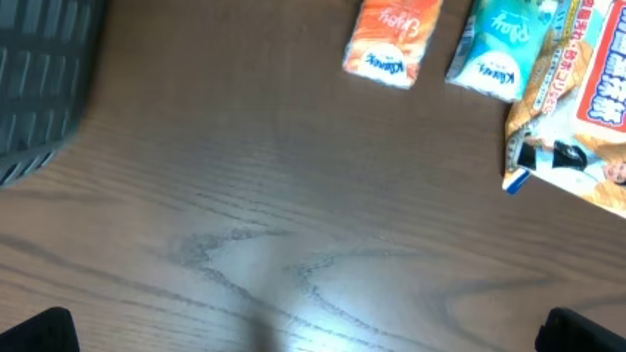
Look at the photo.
(1) The surface at column 332, row 333 or the surface at column 557, row 21: which one is nearer the camera?
Solution: surface at column 557, row 21
(2) Estimate depth: the surface at column 526, row 246. In cm, please.
Solution: 38.3
(3) Where along the depth axis is the surface at column 53, row 283, counting from the camera? In cm, please.
Solution: 40.1
(4) how far is it the surface at column 53, row 283 to the surface at column 332, row 99
In cm, please.
Solution: 28.1
(5) What depth does the camera see the surface at column 411, row 251 at? In cm, please.
Solution: 38.7
(6) Checking: how far is the surface at column 332, row 99 from my camera right now? In cm, please.
Solution: 37.1
(7) Let me check the distance from the surface at column 557, row 21 to the surface at column 332, row 333. In cm, please.
Solution: 29.0
